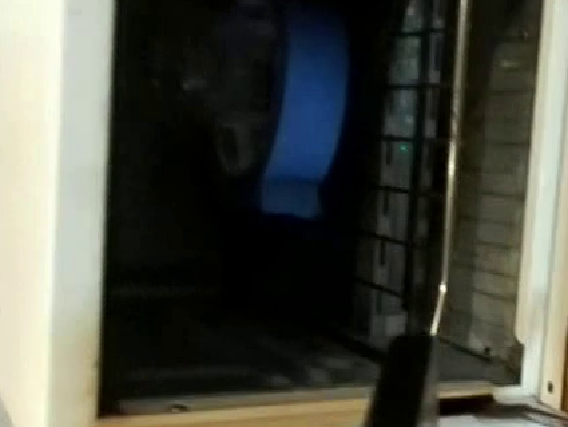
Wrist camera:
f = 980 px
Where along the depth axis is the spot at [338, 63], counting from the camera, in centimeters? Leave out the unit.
39.9
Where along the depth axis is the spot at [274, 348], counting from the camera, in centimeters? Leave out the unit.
39.5
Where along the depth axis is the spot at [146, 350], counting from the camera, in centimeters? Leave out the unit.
39.6
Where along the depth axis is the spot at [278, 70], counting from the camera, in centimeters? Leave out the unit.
40.0
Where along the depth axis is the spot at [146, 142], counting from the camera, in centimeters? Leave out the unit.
52.7
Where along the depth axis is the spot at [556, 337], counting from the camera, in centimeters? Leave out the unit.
35.3
